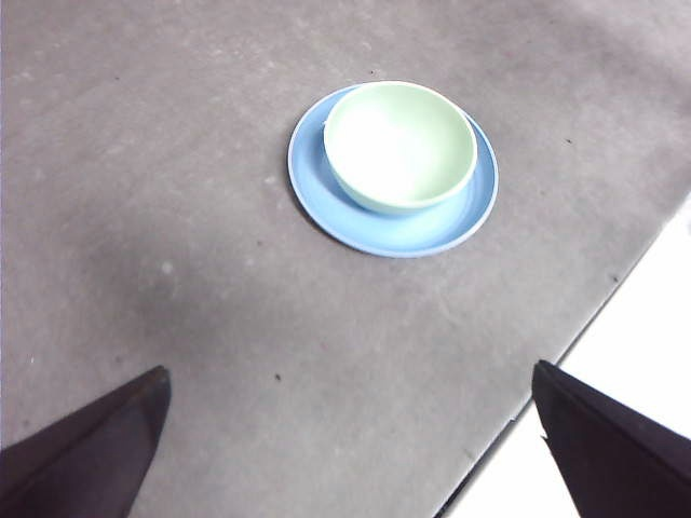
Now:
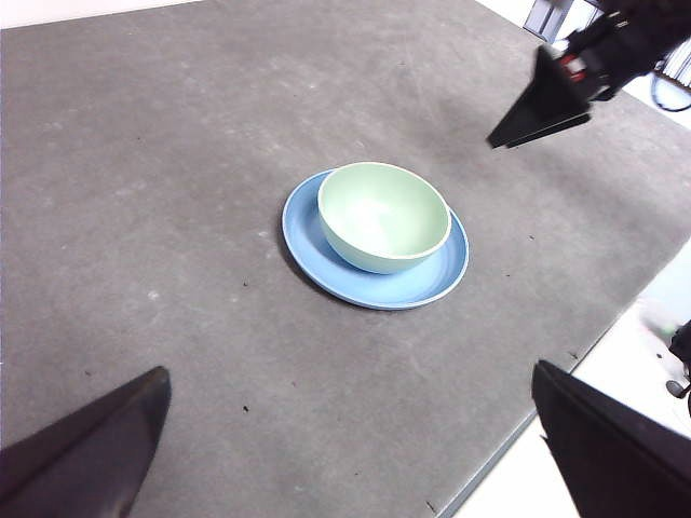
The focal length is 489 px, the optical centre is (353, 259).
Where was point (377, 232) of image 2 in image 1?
[394, 160]
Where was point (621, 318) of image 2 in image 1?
[667, 228]
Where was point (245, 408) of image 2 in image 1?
[277, 377]
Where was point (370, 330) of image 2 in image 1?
[395, 278]
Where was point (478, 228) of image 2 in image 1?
[508, 137]
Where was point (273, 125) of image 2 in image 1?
[265, 36]
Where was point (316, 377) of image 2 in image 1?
[344, 336]
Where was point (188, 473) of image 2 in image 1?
[231, 448]
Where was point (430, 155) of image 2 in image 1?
[449, 49]
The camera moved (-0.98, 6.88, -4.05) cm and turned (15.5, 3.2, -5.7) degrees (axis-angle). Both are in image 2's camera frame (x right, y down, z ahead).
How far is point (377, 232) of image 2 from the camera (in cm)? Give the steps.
In image 1: (394, 160)
Lens distortion: small
Corrected for the turn = (394, 160) rotated by (-15.5, -3.2, 5.7) degrees = (369, 297)
Disparity in y = 297 - 232 = 65 px
Pixels from centre = 297 - 259 = 38 px
Depth = (focal length * move down - pixels from centre * move ahead) / disparity = (489 * 6.88 - 38 * (-4.05)) / 65 = (3364.32 - (-153.9)) / 65 = 3518.22 / 65 = 54.1 cm
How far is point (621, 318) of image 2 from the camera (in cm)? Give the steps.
In image 1: (667, 228)
Lens distortion: small
Corrected for the turn = (667, 228) rotated by (-15.5, -3.2, 5.7) degrees = (633, 391)
Disparity in y = 391 - 318 = 73 px
Pixels from centre = 391 - 259 = 132 px
Depth = (focal length * move down - pixels from centre * move ahead) / disparity = (489 * 6.88 - 132 * (-4.05)) / 73 = (3364.32 - (-534.6)) / 73 = 3898.92 / 73 = 53.4 cm
